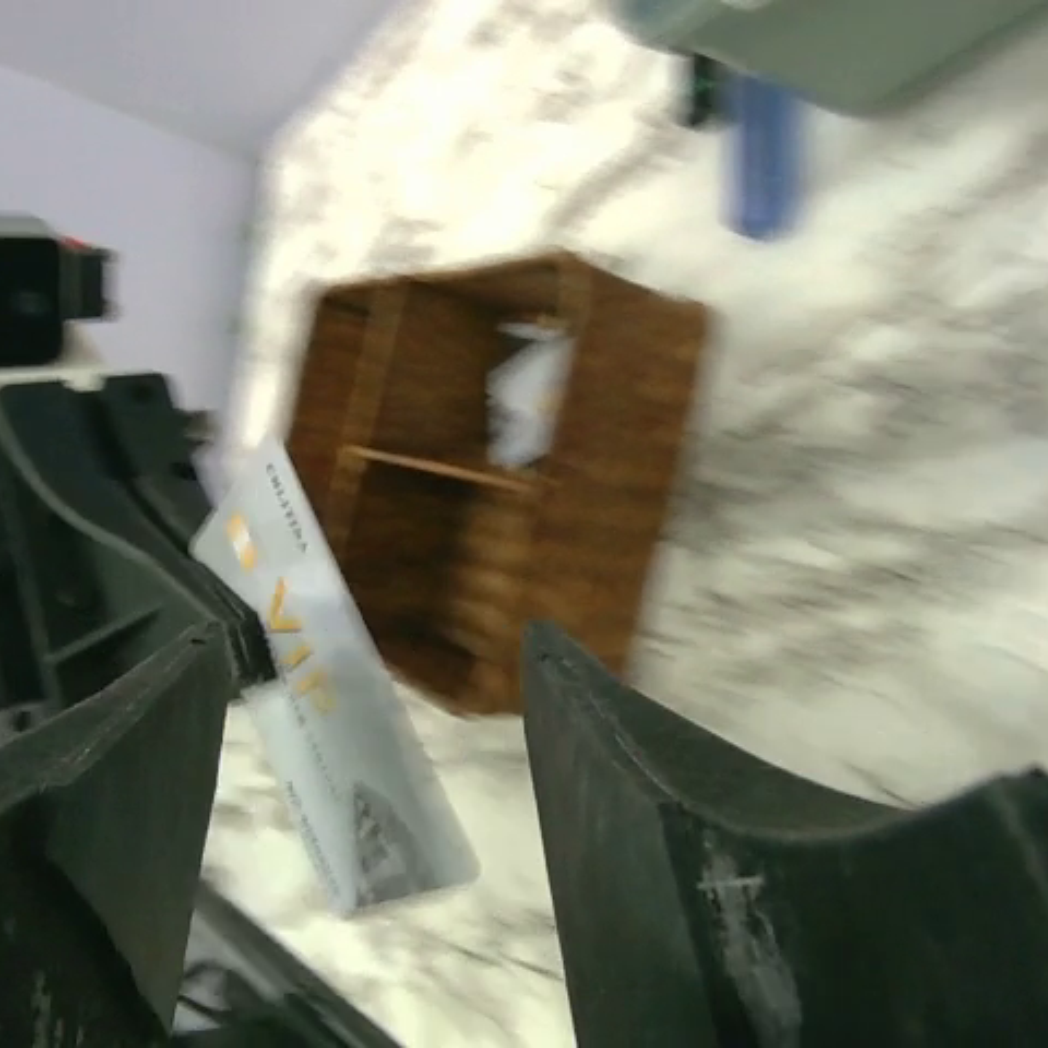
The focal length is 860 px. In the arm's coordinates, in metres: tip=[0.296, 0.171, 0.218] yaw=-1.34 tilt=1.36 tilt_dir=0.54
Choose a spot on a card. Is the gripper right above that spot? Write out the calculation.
Card: pixel (322, 721)
Going straight down, the gripper lands at: (370, 642)
Error right in the picture ~ -0.019 m
Error up in the picture ~ -0.012 m
Picture right, in the arm's axes = (cos(yaw), sin(yaw)) = (cos(-1.34), sin(-1.34)) = (0.229, -0.973)
Picture up, in the arm's axes = (-sin(yaw), cos(yaw)) = (0.973, 0.229)
Move = error right * picture right + error up * picture up = -0.019 * (0.229, -0.973) + (-0.012) * (0.973, 0.229) = (-0.016, 0.016) m
Target = tip + move = (0.296, 0.171) + (-0.016, 0.016) = (0.280, 0.187) m
Length of the move = sqrt((-0.016)**2 + 0.016**2) = 0.023 m
Lined up (within 0.02 m)? 0.023 >= 0.02, so no
